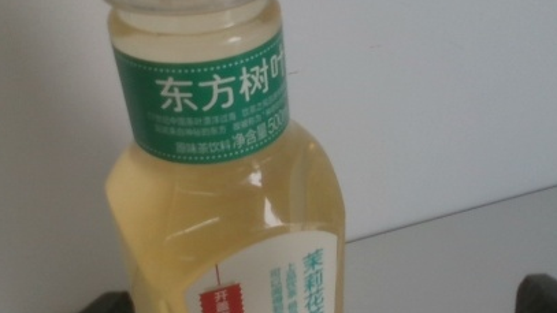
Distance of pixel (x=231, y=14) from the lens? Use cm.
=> Roughly 14.4 cm
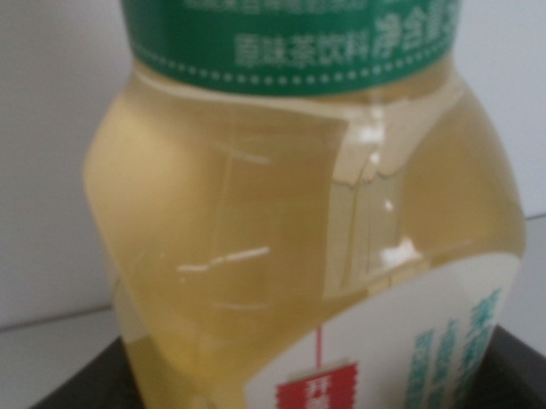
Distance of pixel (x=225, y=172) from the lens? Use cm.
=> Roughly 28.3 cm
